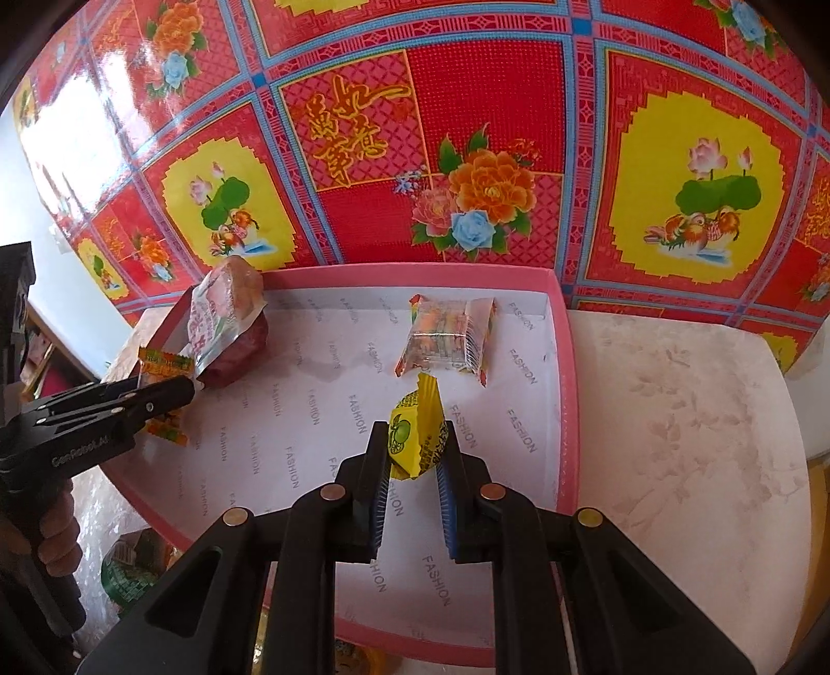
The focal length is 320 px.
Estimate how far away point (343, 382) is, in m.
0.169
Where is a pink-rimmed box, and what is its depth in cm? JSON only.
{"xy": [269, 436], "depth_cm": 15.5}
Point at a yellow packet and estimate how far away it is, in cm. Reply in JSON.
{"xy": [419, 432], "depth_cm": 9.5}
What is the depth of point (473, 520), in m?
0.071
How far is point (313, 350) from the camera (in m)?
0.187
